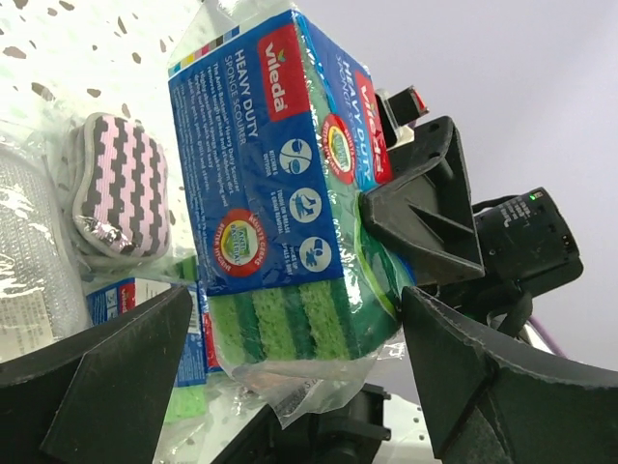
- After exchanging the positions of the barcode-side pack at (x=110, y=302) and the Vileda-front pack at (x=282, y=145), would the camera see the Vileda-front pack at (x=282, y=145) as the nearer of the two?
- No.
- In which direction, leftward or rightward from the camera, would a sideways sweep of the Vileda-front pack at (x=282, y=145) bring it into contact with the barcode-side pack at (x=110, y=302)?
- Leftward.
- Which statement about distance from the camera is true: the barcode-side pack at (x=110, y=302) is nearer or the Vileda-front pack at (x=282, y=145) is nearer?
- The Vileda-front pack is nearer.
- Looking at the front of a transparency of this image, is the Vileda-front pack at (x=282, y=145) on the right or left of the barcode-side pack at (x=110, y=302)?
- Right.
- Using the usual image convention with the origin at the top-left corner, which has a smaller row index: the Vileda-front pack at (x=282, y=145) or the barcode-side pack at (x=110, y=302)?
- The Vileda-front pack.
